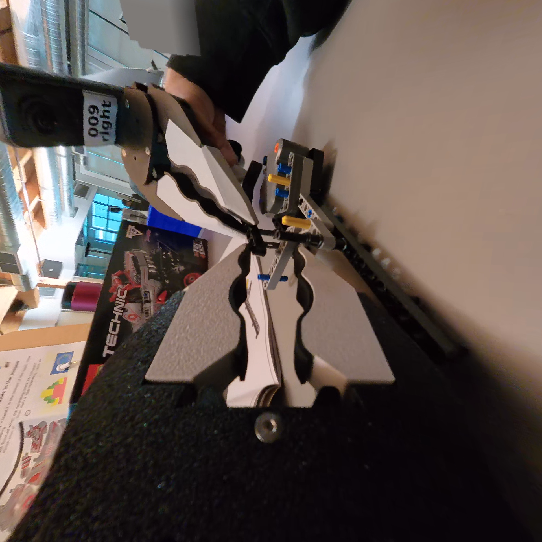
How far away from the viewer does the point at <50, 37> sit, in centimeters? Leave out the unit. 391.0
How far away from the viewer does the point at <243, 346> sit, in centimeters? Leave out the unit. 7.3
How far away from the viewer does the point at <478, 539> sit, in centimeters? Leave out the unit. 3.7
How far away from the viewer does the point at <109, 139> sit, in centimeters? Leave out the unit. 20.1
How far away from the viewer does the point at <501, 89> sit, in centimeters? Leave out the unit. 9.0
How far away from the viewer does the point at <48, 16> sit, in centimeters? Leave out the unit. 372.3
